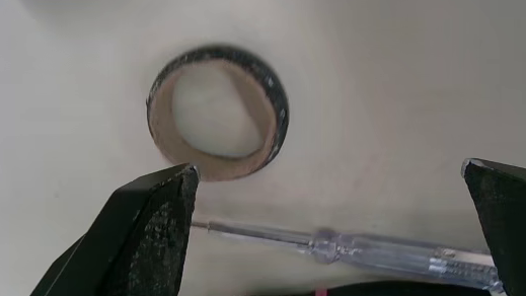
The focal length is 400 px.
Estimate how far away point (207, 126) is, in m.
0.128
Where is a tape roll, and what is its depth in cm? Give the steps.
Pixel: (261, 92)
Endpoints: (196, 49), (239, 176)
Span in the image = sqrt((239 - 196)**2 + (176 - 49)**2) = 134 px
Physical span ~ 4.0 cm
Depth = focal length * physical span / span in the image = 400 * 4.0 / 134 = 11.9 cm
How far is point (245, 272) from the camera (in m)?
0.148
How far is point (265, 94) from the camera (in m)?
0.114
